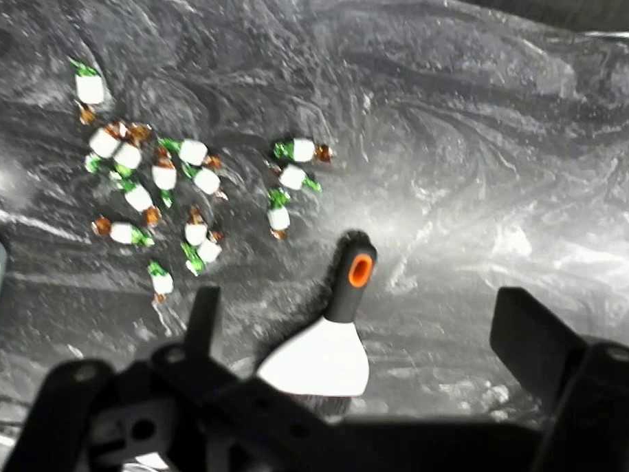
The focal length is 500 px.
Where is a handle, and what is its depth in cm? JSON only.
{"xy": [359, 255], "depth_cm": 54.0}
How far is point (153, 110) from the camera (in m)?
0.453
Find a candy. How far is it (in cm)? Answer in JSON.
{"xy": [298, 150], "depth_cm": 47.8}
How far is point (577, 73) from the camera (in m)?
0.477
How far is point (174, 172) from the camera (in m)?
0.479
